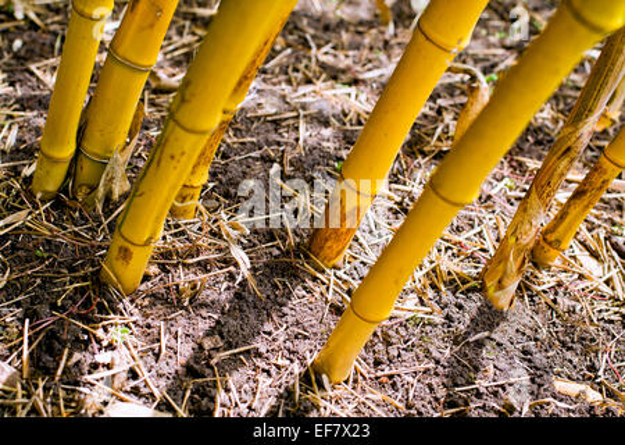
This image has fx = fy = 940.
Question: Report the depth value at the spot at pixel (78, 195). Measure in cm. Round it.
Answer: 90 centimeters.

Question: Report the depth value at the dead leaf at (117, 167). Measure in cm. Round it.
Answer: 88 centimeters.

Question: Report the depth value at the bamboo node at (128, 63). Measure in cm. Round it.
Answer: 82 centimeters.

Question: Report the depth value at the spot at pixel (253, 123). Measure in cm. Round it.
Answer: 107 centimeters.

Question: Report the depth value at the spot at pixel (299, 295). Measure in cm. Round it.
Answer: 89 centimeters.

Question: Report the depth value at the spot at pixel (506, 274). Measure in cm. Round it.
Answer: 92 centimeters.

